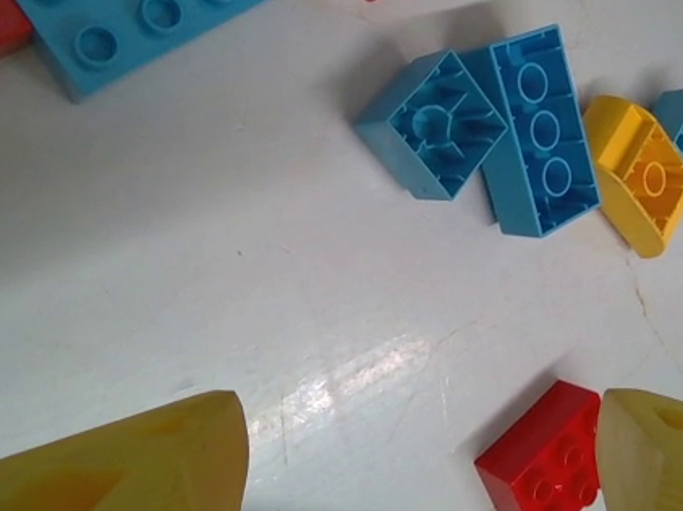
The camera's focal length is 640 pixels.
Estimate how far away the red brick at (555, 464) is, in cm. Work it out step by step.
Physical size ≈ 3.6 cm
Opposite edges: (515, 423), (592, 502)
Apparent size = sqrt((592 - 515)^2 + (502 - 423)^2) = 110 px
Depth = focal length * physical size / apparent size = 640 * 3.6 / 110 = 20.9 cm
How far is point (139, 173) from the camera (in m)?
0.160
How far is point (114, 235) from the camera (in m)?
0.156
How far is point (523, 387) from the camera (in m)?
0.231
